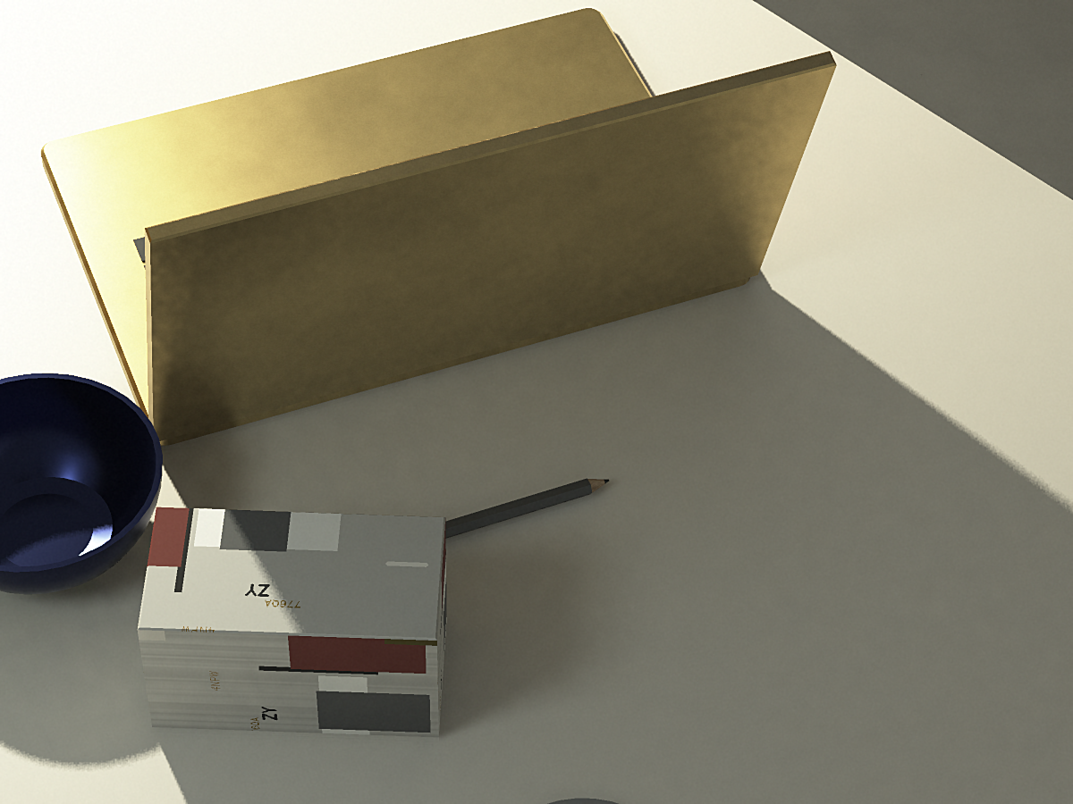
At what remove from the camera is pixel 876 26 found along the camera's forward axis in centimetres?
274.4

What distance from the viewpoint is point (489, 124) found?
1.51 meters

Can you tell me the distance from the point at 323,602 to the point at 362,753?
8.1 cm

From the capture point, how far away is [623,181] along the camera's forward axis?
4.278 ft

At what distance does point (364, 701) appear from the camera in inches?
49.32

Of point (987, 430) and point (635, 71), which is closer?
point (987, 430)

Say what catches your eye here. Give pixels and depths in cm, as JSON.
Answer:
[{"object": "laptop", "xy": [420, 223], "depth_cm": 126.9}]

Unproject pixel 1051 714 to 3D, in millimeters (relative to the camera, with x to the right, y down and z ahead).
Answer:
(232, 141, 1286)

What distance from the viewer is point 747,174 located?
52.88 inches

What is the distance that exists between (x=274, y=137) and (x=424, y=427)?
0.681ft

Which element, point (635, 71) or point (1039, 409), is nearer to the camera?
point (1039, 409)

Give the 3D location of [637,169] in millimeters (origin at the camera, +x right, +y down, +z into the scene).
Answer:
(46, -106, 1298)

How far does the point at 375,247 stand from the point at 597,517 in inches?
7.06

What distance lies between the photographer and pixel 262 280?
4.146ft

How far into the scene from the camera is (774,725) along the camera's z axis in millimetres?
1280

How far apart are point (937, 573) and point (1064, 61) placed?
1470 millimetres

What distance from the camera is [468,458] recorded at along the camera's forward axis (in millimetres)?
1379

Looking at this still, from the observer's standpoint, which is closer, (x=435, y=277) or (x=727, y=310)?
(x=435, y=277)
